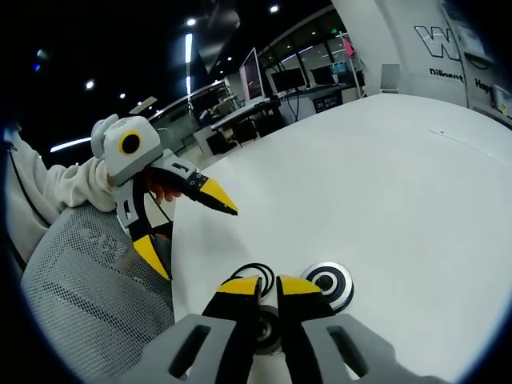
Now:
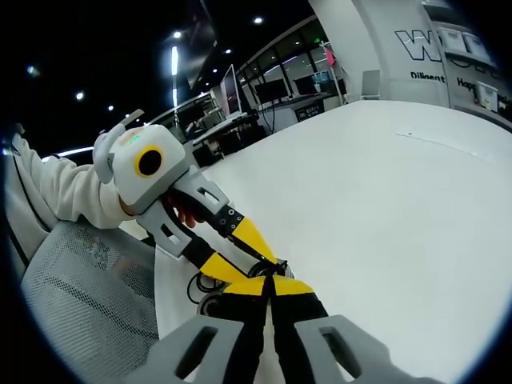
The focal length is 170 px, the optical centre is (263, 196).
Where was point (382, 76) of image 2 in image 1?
[402, 70]
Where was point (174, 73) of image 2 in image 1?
[187, 60]
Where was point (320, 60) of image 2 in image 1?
[337, 51]
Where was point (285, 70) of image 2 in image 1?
[301, 60]
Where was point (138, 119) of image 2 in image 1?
[150, 107]
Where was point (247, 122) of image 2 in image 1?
[268, 108]
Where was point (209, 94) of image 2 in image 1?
[223, 81]
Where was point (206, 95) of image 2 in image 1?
[220, 83]
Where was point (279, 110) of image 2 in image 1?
[297, 99]
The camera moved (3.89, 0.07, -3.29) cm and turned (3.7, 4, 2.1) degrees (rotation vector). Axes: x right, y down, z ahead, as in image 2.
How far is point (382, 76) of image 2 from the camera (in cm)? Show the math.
Same point in image 1: (402, 70)
Lens distortion: too large to triangulate
Estimated depth ≈ 123.3 cm
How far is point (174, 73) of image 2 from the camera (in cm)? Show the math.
Same point in image 1: (187, 60)
Lens distortion: too large to triangulate
Estimated depth ≈ 259.4 cm
